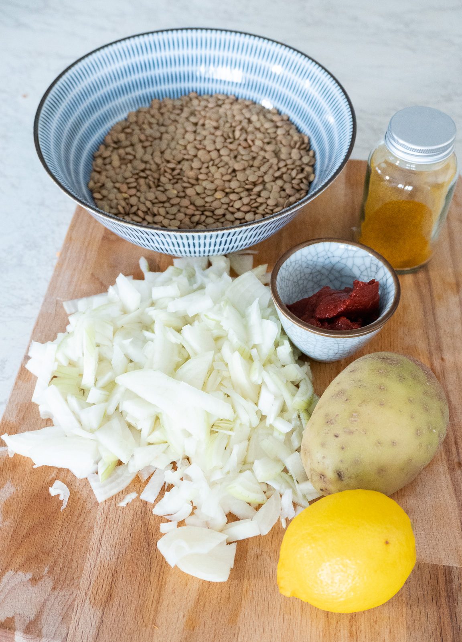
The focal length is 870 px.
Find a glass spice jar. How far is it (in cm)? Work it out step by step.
Location: (409, 187)
Opposite edges: (392, 266), (426, 108)
Size in pixels = √((426 − 392)² + (266 − 108)²) = 162 px
Physical size ≈ 9.9 cm
Distance = focal length × physical size ÷ size in pixels = 870 × 9.9 ÷ 162 = 53.2 cm
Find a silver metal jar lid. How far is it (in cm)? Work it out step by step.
Location: (421, 135)
Opposite edges: (386, 134), (455, 136)
Size in pixels = √((455 − 386)² + (136 − 134)²) = 69 px
Physical size ≈ 4.0 cm
Distance = focal length × physical size ÷ size in pixels = 870 × 4.0 ÷ 69 = 50.4 cm
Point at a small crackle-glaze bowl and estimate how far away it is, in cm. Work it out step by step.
Location: (339, 277)
Opposite edges: (292, 342), (367, 247)
Size in pixels = √((367 − 292)² + (342 − 247)²) = 121 px
Physical size ≈ 7.3 cm
Distance = focal length × physical size ÷ size in pixels = 870 × 7.3 ÷ 121 = 52.5 cm
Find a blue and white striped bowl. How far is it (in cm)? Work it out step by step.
Location: (175, 77)
Opposite edges: (34, 124), (353, 111)
Size in pixels = √((353 − 34)² + (124 − 111)²) = 319 px
Physical size ≈ 21.9 cm
Distance = focal length × physical size ÷ size in pixels = 870 × 21.9 ÷ 319 = 59.7 cm
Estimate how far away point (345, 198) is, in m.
0.62
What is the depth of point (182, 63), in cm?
61.9
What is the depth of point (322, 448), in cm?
46.1
